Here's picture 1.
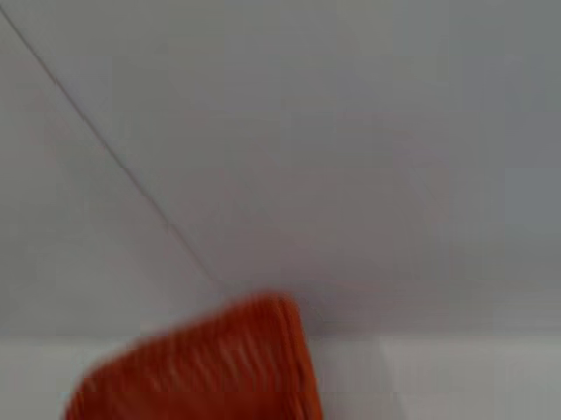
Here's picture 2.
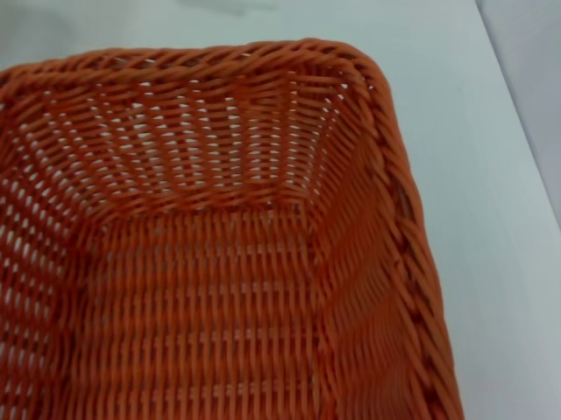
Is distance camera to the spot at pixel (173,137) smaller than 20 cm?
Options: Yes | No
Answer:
No
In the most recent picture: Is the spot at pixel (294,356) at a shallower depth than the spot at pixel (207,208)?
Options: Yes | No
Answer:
Yes
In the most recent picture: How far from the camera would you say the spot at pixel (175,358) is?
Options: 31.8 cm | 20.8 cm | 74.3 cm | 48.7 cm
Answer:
31.8 cm
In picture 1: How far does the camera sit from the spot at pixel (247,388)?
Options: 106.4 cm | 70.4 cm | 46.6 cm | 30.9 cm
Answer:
46.6 cm
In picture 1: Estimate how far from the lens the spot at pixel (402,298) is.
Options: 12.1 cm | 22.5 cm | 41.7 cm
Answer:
41.7 cm
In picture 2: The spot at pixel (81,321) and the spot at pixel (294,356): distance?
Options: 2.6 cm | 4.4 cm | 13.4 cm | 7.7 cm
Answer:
13.4 cm
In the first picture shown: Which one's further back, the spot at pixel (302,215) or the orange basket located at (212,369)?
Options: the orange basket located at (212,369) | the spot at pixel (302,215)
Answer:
the orange basket located at (212,369)
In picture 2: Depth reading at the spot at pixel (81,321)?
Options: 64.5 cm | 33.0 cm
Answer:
33.0 cm
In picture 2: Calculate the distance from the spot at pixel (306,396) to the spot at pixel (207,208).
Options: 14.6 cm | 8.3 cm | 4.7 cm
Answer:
14.6 cm
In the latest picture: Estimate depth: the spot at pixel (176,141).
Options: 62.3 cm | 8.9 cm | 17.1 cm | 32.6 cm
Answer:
32.6 cm
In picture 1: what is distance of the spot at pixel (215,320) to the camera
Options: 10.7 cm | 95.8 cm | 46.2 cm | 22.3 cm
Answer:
46.2 cm
